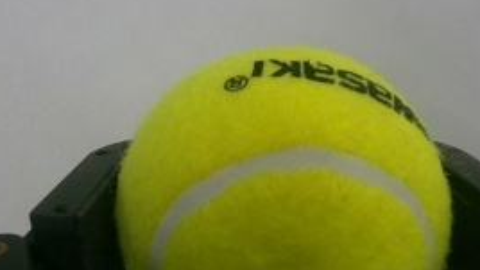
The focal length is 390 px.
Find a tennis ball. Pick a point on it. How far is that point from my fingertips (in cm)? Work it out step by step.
Where the fingertips would meet: at (275, 195), depth ≈ 11.2 cm
Tennis ball: at (283, 204), depth ≈ 6.0 cm
Forward = object depth - fingertip depth = 6.0 - 11.2 = -5.2 cm
Right of the fingertips ≈ -0.3 cm
Down from the fingertips ≈ -0.2 cm
Distance = √(forward² + right² + down²) = √((-5.2)² + (-0.3)² + (-0.2)²) = 5.2 cm
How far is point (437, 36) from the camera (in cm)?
13.9
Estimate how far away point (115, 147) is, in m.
0.099
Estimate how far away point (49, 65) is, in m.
0.153
